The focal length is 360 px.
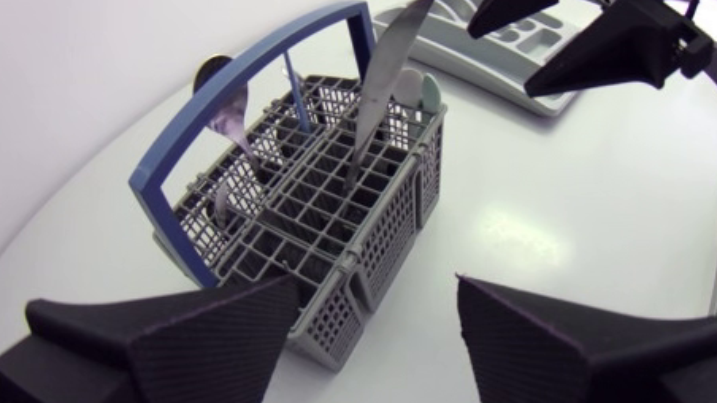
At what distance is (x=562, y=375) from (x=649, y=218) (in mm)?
401

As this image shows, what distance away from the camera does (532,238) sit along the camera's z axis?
0.33 m

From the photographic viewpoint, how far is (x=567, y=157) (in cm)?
38.4

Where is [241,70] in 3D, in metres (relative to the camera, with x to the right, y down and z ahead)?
(-0.063, -0.069, 0.176)

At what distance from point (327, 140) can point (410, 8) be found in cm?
13.9

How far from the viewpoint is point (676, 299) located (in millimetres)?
247

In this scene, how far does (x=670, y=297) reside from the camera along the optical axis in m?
0.25

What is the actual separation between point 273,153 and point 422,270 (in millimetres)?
170

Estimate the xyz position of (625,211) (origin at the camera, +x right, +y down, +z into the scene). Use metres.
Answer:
(0.297, 0.014, 0.322)

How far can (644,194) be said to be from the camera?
1.086 feet

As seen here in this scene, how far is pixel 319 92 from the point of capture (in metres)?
0.33

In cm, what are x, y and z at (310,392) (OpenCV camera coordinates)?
(-4.4, 16.0, 27.1)

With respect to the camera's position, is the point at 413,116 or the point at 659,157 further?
the point at 659,157

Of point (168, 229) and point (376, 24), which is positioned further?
point (376, 24)

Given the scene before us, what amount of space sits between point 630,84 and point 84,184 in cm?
96.4

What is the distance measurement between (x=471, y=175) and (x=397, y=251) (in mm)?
146

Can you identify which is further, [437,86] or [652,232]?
[652,232]

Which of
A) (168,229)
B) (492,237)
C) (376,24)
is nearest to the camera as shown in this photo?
(168,229)

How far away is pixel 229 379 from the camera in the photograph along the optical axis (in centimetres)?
6.9

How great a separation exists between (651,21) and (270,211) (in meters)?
0.25

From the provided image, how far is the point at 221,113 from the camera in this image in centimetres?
22.6

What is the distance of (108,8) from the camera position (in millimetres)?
446

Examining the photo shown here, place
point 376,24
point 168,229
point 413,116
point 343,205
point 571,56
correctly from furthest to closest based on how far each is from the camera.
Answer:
point 376,24 > point 413,116 > point 343,205 > point 168,229 > point 571,56
